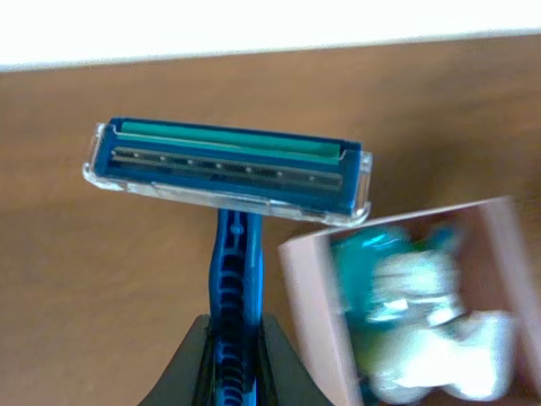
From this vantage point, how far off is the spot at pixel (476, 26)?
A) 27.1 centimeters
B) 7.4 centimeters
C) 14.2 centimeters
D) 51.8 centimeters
D
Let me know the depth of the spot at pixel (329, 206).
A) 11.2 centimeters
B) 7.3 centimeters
B
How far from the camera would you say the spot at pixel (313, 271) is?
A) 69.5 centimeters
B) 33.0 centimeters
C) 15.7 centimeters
B
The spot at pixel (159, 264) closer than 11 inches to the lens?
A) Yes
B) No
B
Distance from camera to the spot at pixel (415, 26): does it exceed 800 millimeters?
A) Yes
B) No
B
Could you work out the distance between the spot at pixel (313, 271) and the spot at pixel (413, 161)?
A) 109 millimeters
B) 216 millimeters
B
